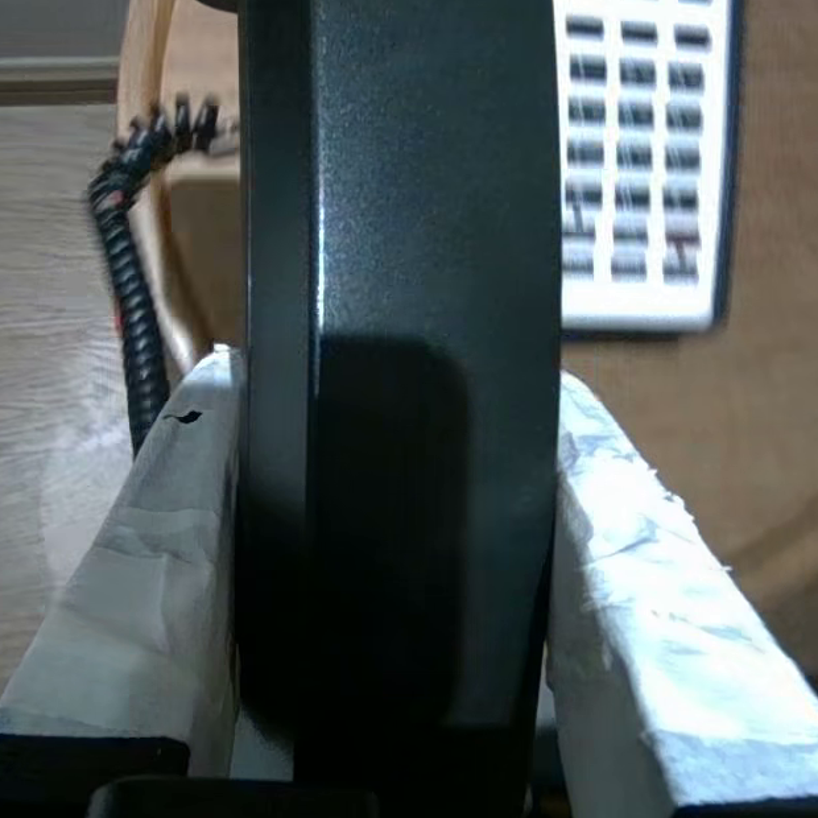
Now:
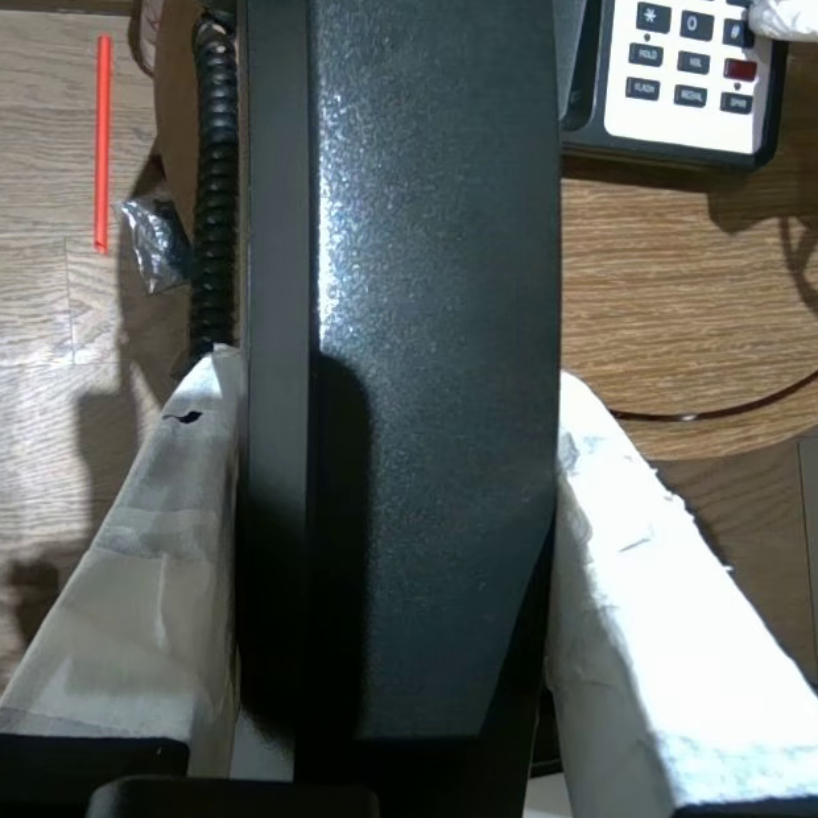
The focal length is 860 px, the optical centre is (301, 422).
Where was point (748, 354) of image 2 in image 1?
[709, 510]
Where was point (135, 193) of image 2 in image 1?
hidden
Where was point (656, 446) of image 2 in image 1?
hidden
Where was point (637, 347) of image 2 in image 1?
hidden
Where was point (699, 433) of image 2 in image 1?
hidden
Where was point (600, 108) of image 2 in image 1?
hidden
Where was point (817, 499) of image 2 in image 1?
out of view
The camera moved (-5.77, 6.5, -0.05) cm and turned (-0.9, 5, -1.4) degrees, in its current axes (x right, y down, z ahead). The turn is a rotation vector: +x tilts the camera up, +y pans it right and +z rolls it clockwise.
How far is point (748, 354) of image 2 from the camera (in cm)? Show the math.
In image 1: (709, 510)
Lens distortion: small
With the camera's turn undone = (709, 510) rotated by (0.9, -5, 1.4) degrees = (618, 502)
Disparity in y = 502 - 354 = 148 px
Pixels from centre = 502 - 422 = 80 px
Depth = (focal length * move down - pixels from centre * move ahead) / disparity = (860 * 6.5 - 80 * (-0.05)) / 148 = (5590 - (-4)) / 148 = 5594 / 148 = 37.8 cm
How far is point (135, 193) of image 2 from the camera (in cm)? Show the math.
In image 1: hidden, so can't triangulate
Depth: about 90.8 cm
